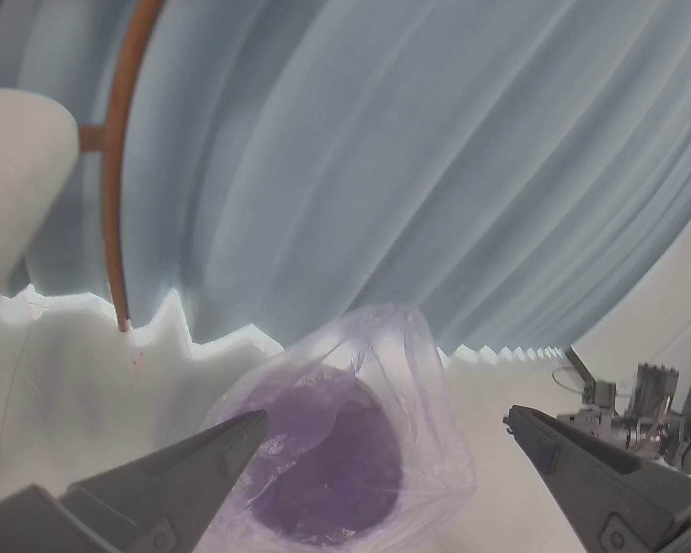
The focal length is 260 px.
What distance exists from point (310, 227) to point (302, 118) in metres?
0.184

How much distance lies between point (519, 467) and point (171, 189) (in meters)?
0.992

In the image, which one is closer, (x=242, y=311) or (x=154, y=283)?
(x=154, y=283)

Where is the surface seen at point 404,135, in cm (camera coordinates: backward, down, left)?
(-32.4, -19.5, -7.6)

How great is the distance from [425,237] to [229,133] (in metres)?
0.376

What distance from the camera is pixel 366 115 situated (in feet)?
1.086

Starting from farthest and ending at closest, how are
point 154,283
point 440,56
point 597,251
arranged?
point 597,251 > point 154,283 > point 440,56

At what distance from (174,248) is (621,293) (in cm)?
223.4

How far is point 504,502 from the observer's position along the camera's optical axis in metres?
0.408

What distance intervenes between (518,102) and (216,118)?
46.5 centimetres

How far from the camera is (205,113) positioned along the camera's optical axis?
0.284m

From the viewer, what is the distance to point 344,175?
1.240ft

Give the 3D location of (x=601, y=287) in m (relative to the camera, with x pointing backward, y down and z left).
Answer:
(-0.916, 0.045, -1.277)

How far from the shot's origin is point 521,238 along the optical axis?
1.684 feet

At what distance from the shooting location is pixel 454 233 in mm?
457

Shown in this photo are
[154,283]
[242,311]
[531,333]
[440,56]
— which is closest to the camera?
[440,56]

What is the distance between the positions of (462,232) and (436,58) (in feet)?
0.974

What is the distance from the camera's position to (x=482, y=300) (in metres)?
0.612

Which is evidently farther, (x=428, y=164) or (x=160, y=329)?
(x=160, y=329)

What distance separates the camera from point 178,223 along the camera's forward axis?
1.262 ft

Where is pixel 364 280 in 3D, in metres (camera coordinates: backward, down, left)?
(-0.435, 0.006, -0.032)

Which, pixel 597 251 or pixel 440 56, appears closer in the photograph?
pixel 440 56

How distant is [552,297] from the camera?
799mm
